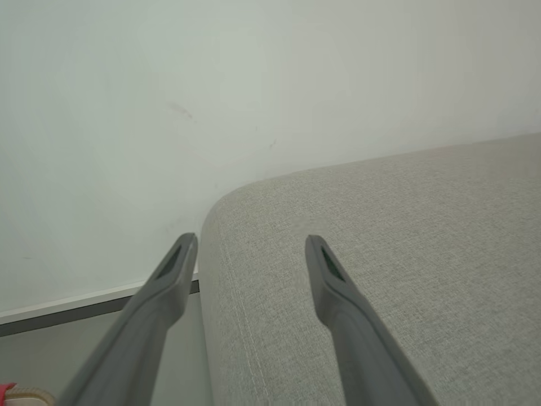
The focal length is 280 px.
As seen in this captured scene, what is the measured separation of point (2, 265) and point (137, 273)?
254mm

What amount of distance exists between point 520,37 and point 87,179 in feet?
2.991

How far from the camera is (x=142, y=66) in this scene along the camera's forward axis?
42.5 cm

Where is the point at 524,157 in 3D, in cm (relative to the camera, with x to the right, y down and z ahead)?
(34.1, -6.1, 38.6)

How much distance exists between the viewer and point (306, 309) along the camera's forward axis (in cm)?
21.4

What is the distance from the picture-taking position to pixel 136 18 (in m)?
0.396

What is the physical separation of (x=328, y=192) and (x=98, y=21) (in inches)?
15.68

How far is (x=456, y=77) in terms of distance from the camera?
0.600 m

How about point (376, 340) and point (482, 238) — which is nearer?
point (376, 340)

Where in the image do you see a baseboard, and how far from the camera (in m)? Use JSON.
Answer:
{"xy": [35, 318], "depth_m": 0.554}

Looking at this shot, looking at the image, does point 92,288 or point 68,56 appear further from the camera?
point 92,288

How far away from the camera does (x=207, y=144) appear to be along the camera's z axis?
51.1 cm

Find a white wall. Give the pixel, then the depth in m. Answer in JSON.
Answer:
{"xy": [120, 113], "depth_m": 0.442}

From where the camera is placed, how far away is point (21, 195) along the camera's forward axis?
44.5 centimetres

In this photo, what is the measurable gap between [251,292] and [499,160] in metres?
0.373

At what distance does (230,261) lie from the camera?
0.967 ft

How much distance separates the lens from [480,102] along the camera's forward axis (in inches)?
25.57

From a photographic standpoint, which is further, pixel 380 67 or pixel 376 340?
pixel 380 67

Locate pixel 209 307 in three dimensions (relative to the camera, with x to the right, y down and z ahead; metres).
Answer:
(-0.069, 0.113, 0.287)
